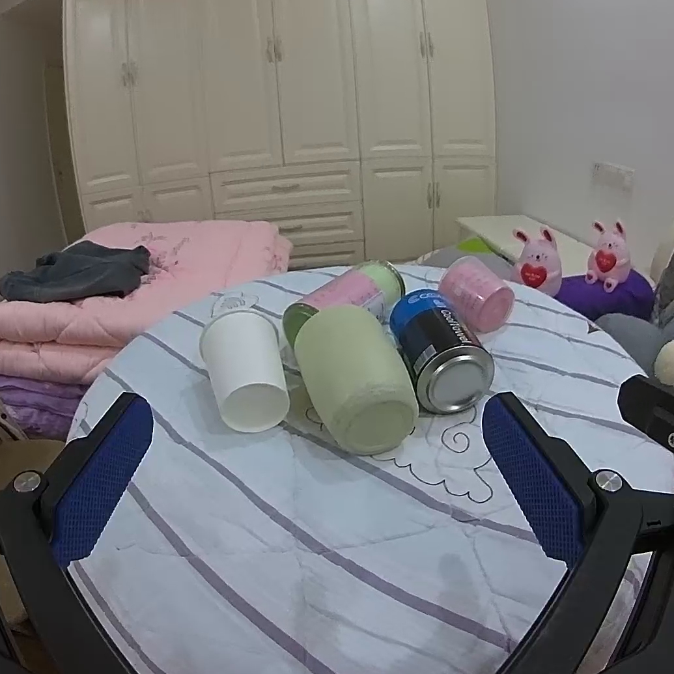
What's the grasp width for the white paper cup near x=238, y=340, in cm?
From the image, the width of the white paper cup near x=238, y=340 is estimated at 5.7 centimeters.

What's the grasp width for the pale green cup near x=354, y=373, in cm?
From the image, the width of the pale green cup near x=354, y=373 is estimated at 7.0 centimeters.

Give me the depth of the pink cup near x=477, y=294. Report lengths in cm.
The distance from the camera to the pink cup near x=477, y=294 is 39.1 centimeters.

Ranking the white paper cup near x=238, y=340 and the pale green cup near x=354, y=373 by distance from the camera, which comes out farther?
Ranking the white paper cup near x=238, y=340 and the pale green cup near x=354, y=373 by depth, the farther comes out as the white paper cup.

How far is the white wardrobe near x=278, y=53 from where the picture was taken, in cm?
The range from the camera to the white wardrobe near x=278, y=53 is 179.5 centimeters.

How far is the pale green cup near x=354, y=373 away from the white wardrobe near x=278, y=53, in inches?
The pale green cup near x=354, y=373 and the white wardrobe near x=278, y=53 are 77.3 inches apart.

